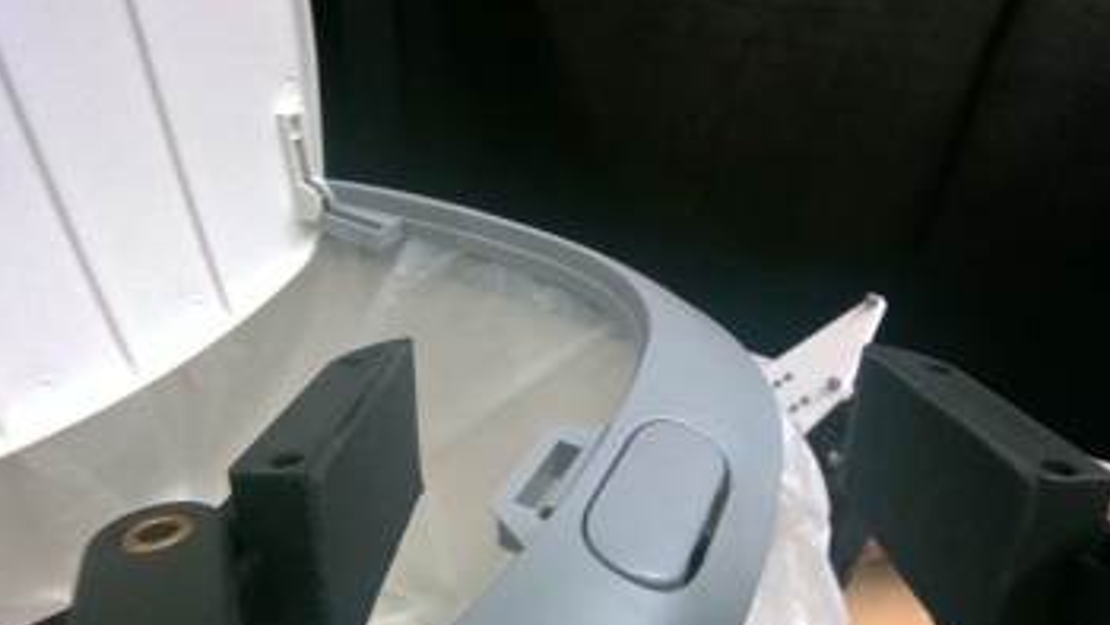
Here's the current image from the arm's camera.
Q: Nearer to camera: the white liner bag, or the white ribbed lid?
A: white ribbed lid
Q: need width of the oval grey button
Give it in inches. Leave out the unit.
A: 0.8
